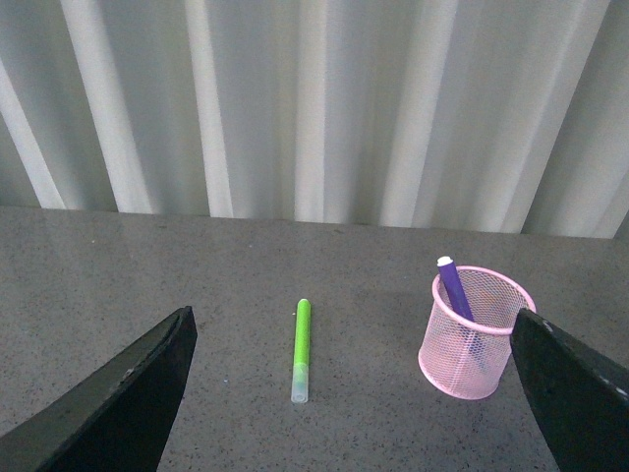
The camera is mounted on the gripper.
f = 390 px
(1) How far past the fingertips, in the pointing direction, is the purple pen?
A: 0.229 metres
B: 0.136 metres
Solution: A
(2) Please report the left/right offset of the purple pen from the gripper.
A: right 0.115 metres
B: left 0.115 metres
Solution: A
